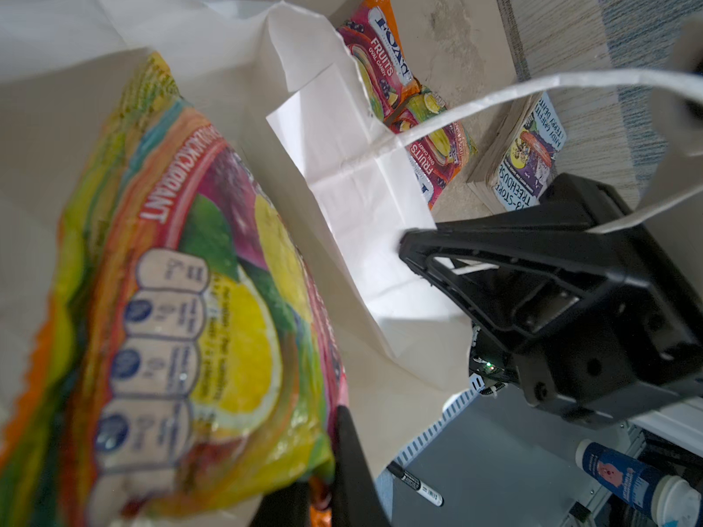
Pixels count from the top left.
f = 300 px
Input: Is it the point at 625,261 or the point at 302,420 that's farther from the camera?
Output: the point at 625,261
Input: Tell me: the point at 567,406 or the point at 365,475, which is nearer the camera?
Output: the point at 365,475
Input: The point at 544,214 is how far from the camera?
Output: about 14.7 cm
Input: Find the distance between the point at 285,469 and the camera.
Output: about 6.6 cm
